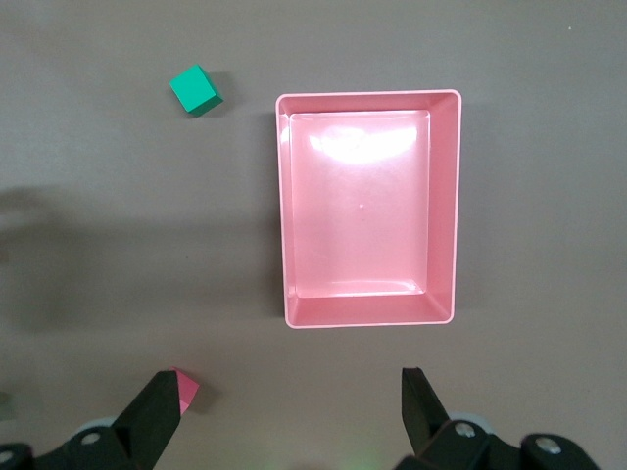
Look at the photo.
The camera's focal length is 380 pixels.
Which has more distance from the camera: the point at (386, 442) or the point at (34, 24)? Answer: point at (386, 442)
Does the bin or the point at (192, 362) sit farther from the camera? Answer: point at (192, 362)
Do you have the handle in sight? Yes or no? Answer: No
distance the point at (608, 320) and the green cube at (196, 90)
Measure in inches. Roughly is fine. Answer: 30
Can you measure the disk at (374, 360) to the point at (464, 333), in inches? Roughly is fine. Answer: Not in the image
